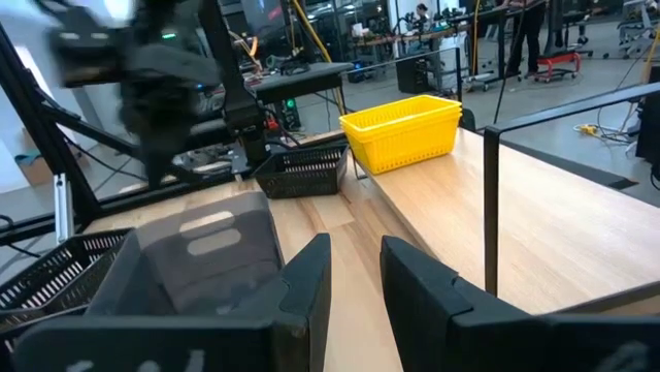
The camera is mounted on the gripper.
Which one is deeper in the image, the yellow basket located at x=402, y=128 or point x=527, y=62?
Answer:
point x=527, y=62
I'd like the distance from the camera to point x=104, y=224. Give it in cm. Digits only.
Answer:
63.7
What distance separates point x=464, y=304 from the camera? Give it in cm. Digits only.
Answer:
6.4
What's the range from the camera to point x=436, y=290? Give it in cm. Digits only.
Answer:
7.0
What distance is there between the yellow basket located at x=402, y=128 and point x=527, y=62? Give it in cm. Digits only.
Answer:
418.3
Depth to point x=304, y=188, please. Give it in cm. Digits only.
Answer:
56.1
